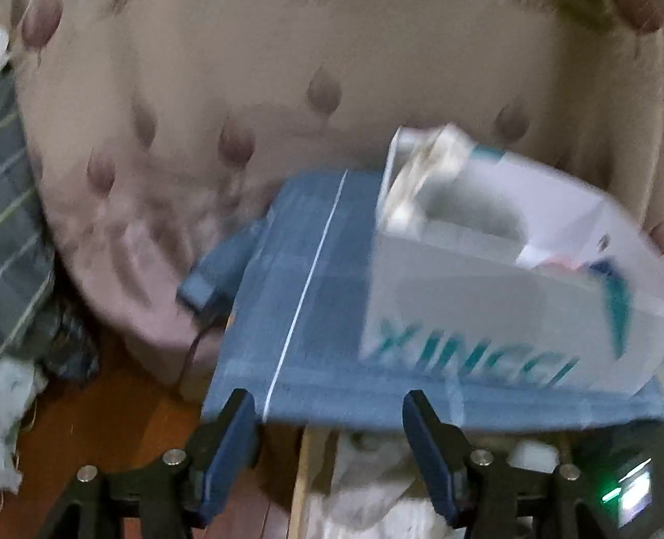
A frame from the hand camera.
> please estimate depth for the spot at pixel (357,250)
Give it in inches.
13 inches.
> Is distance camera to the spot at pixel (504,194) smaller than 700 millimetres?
Yes.
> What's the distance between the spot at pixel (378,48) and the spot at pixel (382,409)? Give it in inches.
18 inches.
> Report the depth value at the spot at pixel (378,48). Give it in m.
0.37 metres.
